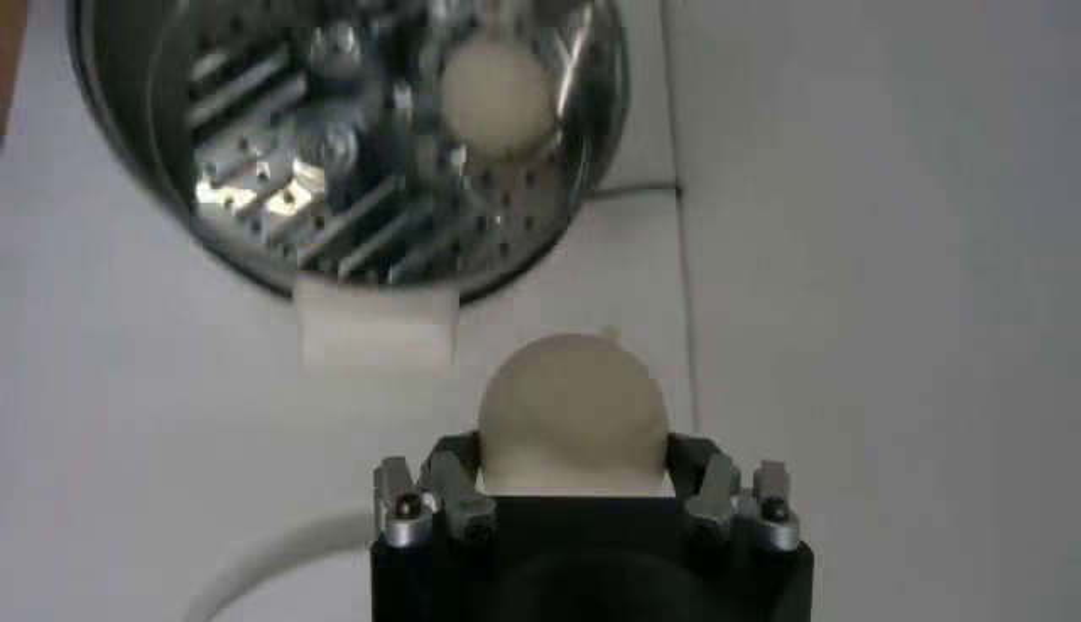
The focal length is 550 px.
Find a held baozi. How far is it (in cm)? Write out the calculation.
Location: (571, 418)
Endpoints: (480, 412), (668, 416)
Size in the image = √((668 − 480)² + (416 − 412)²) = 188 px
True size ≈ 7.7 cm
Depth = focal length × true size / size in the image = 550 × 7.7 / 188 = 22.5 cm
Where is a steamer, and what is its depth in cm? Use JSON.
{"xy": [254, 154], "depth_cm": 35.0}
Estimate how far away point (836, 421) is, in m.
0.575
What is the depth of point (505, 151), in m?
0.383
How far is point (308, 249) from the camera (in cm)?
34.7
